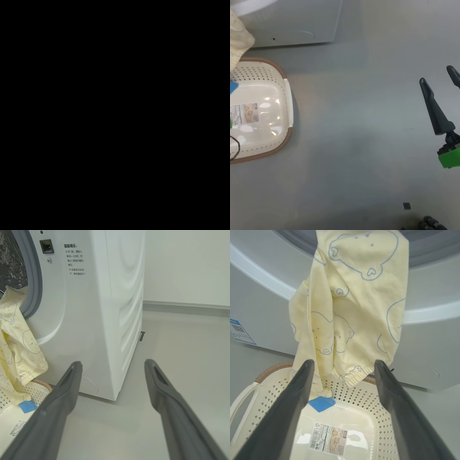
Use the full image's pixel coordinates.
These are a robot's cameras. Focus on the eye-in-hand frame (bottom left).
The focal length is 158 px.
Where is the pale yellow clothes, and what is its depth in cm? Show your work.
Pixel: (12, 348)
Opposite edges: (0, 299), (27, 384)
Span in the image = √((27 - 0)² + (384 - 299)²) = 89 px
Physical span ≈ 25.3 cm
Depth = focal length × physical span / span in the image = 158 × 25.3 / 89 = 44.9 cm
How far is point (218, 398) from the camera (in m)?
0.527
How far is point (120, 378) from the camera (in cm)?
52.4
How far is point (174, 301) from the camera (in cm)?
86.4
